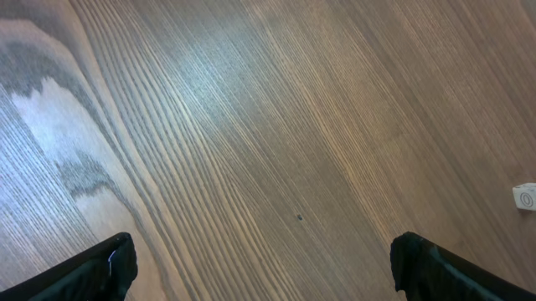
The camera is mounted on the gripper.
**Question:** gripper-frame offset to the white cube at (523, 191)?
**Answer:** 13.6 inches to the right / 5.4 inches down / 9.2 inches forward

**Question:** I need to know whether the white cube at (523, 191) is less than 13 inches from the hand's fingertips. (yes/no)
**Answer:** No

